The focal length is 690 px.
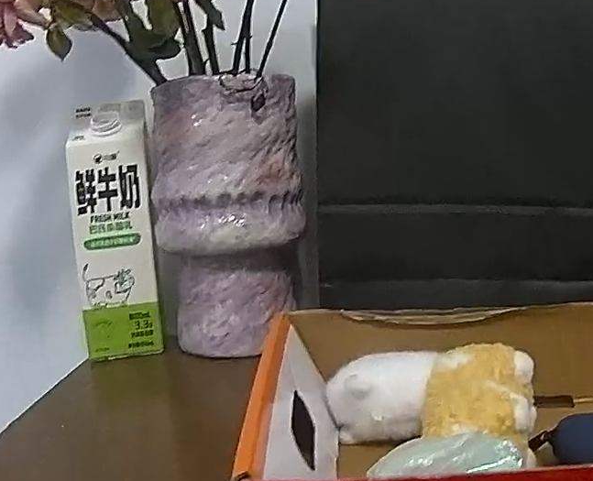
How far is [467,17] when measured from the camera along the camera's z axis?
539mm

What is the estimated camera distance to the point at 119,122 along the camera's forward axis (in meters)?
0.61

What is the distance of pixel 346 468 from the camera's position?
1.179ft

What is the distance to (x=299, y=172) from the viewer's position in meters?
0.60

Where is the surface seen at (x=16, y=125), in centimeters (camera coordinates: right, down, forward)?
(-31.0, -13.9, 71.2)

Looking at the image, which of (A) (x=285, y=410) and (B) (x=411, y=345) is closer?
(A) (x=285, y=410)

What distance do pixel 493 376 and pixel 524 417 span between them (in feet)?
0.12

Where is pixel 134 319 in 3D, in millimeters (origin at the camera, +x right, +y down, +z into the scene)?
(-150, 68, 616)

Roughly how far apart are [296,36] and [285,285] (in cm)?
24.9

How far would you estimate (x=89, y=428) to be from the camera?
457mm

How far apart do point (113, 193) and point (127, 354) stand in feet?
0.48

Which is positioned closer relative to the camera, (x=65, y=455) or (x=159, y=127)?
(x=65, y=455)

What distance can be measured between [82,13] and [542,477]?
1.627ft

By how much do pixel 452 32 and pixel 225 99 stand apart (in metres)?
0.19

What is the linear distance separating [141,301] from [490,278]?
30.9 cm

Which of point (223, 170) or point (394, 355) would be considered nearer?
point (394, 355)

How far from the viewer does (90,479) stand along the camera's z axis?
0.38 m

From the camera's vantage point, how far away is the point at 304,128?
0.65 meters

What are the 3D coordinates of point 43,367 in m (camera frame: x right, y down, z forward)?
(-0.294, 0.134, 0.743)

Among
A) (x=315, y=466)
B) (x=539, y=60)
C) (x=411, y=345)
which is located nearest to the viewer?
(x=315, y=466)

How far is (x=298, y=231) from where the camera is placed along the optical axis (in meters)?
0.59

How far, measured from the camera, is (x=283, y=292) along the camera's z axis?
0.61m

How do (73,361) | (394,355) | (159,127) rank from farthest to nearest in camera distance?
(73,361), (159,127), (394,355)
